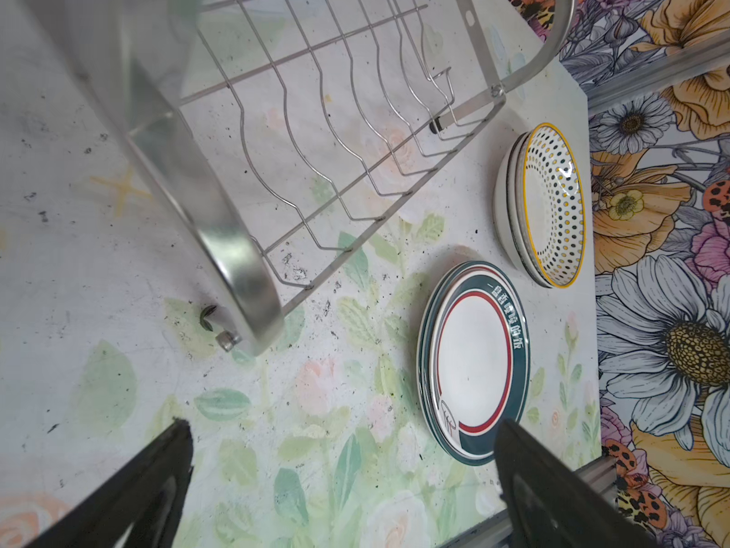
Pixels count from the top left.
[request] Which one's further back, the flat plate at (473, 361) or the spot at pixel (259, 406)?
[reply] The flat plate at (473, 361)
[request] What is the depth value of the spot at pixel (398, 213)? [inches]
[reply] 12.4 inches
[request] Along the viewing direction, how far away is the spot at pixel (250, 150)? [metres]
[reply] 0.220 metres
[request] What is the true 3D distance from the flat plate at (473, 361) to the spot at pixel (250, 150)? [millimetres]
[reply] 305 millimetres
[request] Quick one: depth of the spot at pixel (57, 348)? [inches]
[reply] 6.0 inches
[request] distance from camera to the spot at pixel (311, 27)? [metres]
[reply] 0.256 metres
